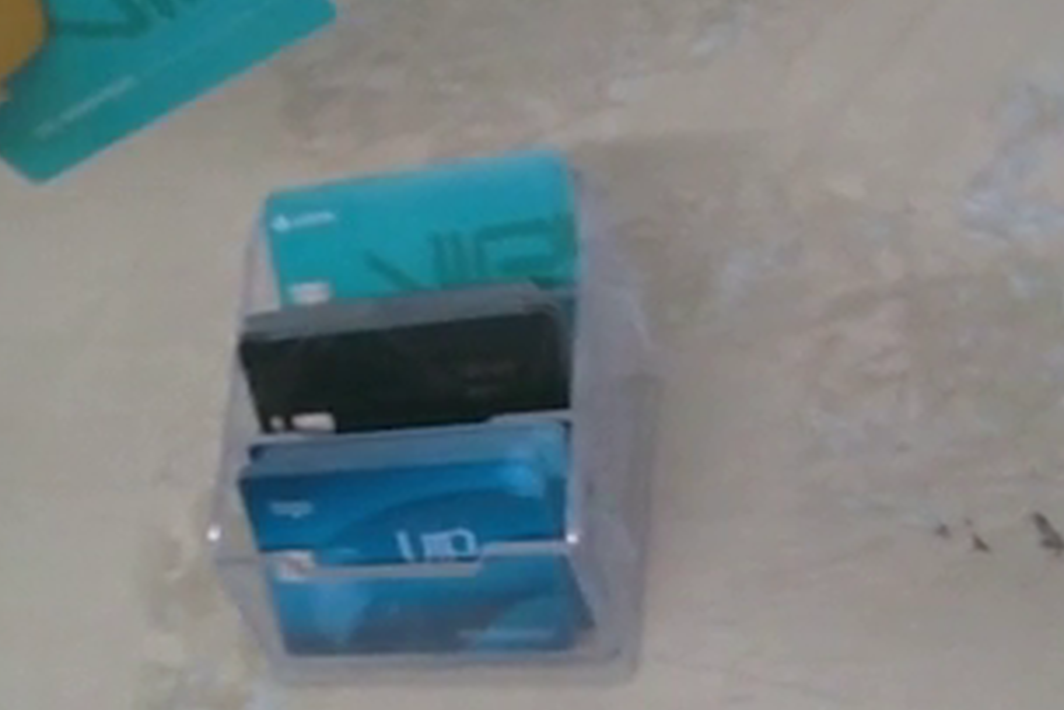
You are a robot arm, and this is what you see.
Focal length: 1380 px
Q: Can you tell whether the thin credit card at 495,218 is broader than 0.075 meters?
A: No.
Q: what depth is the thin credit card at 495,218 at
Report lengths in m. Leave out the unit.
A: 0.362
